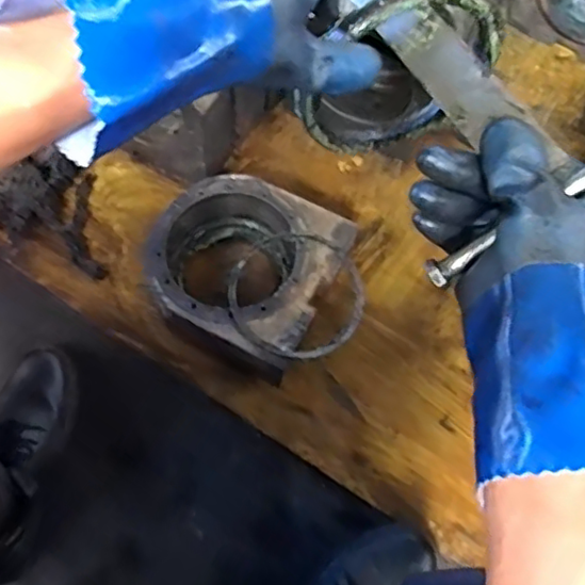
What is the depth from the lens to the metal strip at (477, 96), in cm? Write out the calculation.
Edges: (401, 12), (561, 182)
Actual size across the line of sight ≈ 14.3 cm
Size in the image = √((561 - 401)² + (182 - 12)²) = 233 px
Focal length ≈ 640 px
Distance = focal length · actual size / size in the image = 640 · 14.3 / 233 = 39.3 cm
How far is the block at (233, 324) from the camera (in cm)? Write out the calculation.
Edges: (156, 219), (357, 325)
Actual size across the line of sight ≈ 31.0 cm
Size in the image = √((357 - 156)² + (325 - 219)²) = 227 px
Distance = focal length · actual size / size in the image = 640 · 31.0 / 227 = 87.4 cm
